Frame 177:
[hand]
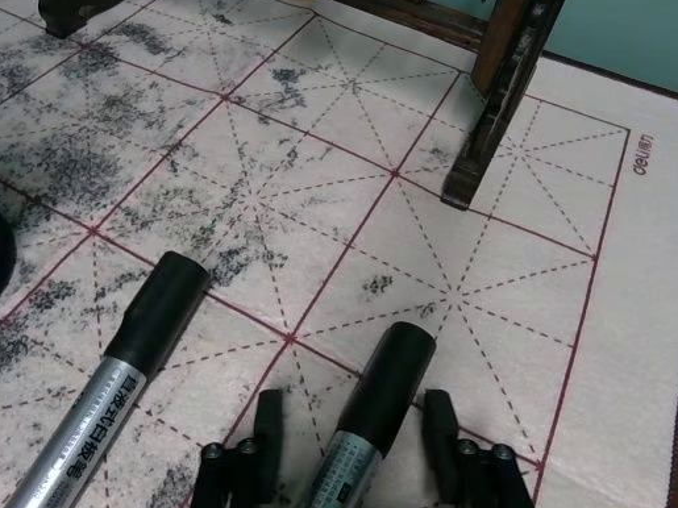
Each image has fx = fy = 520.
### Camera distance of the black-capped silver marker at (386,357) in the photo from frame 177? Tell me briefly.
18.6 centimetres.

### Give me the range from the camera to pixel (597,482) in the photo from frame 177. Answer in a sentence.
Its depth is about 17.8 centimetres.

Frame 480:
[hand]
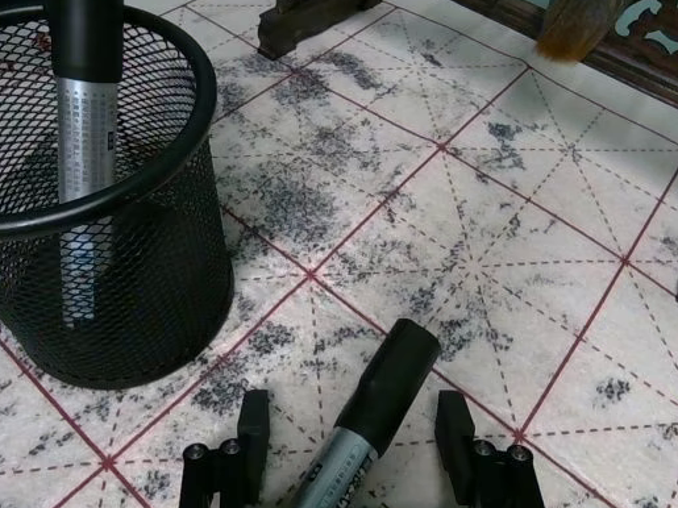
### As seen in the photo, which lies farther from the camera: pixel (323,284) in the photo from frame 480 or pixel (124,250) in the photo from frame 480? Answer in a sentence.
Pixel (323,284) in the photo from frame 480 is the farther one.

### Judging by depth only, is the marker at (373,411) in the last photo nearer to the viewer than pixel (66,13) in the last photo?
No.

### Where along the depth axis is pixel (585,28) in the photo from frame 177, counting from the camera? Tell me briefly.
31.9 centimetres or so.

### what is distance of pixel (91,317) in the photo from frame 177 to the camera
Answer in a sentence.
I'd estimate 20.1 centimetres.

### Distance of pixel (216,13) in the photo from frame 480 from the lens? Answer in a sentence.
It's roughly 33.0 centimetres from the lens.

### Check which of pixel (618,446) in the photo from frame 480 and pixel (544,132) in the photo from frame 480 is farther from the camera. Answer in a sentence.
The farther one is pixel (544,132) in the photo from frame 480.

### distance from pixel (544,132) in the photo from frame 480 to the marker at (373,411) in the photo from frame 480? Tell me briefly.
Approximately 19.1 centimetres.

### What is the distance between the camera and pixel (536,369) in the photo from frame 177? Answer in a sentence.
I'd estimate 20.1 centimetres.

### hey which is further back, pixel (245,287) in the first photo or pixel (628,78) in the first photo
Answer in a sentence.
It's pixel (628,78) in the first photo.

